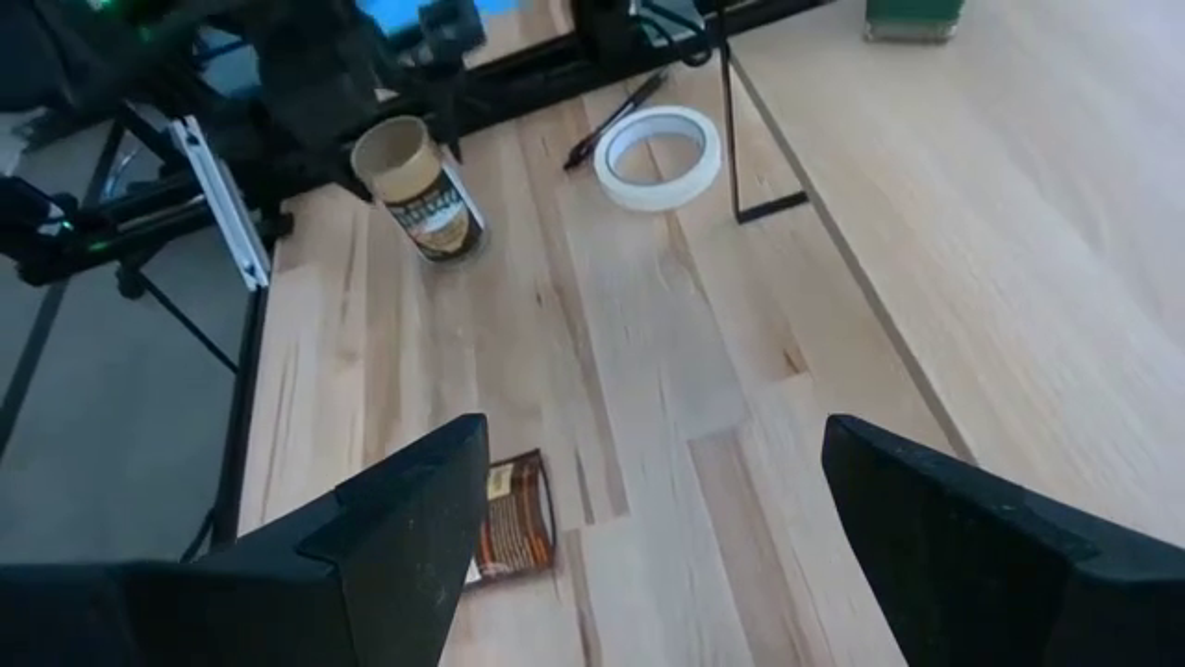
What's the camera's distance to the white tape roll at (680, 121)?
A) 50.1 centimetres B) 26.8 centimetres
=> A
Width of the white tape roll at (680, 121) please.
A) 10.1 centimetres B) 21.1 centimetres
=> A
